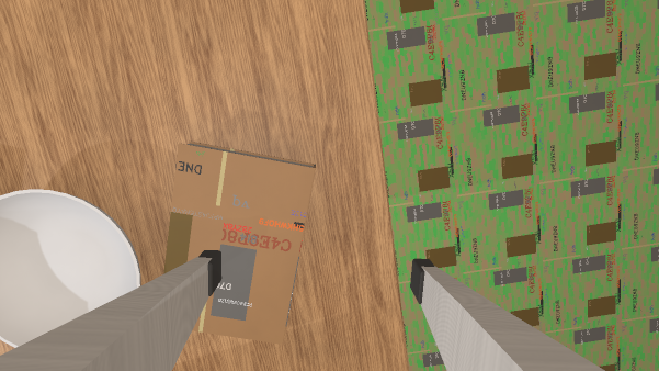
Question: How far into the scene is point x=455, y=160, counting from the camera?
Answer: 4 ft

Question: What is the distance between the camera and the book @ x=246, y=233?
Answer: 1 ft

Question: what is distance between the bowl @ x=47, y=262 and point x=612, y=146
Answer: 5 ft

Question: How far is the bowl @ x=47, y=262 from where the picture was taken?
Answer: 1 ft

